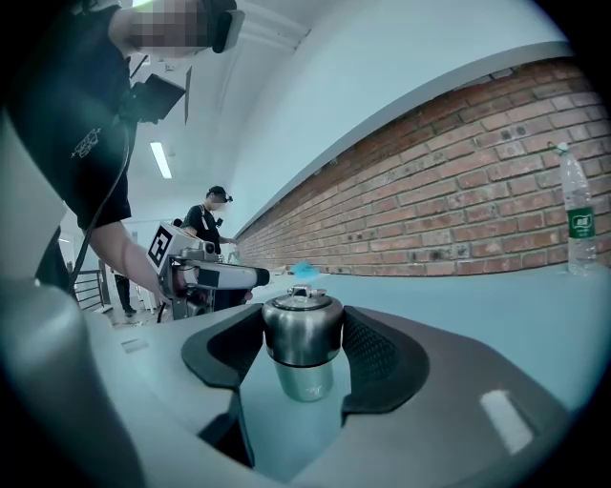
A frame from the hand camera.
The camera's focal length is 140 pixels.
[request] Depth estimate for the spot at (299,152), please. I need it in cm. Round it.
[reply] Roughly 81 cm from the viewpoint.
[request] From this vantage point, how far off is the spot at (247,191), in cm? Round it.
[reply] The spot at (247,191) sits about 178 cm away.
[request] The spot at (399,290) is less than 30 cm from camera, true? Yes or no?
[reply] No
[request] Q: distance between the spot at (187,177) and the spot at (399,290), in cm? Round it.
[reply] ~455 cm
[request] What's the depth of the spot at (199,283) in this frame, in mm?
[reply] Its depth is about 149 mm.
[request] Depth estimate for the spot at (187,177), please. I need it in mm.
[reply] Looks like 2958 mm.
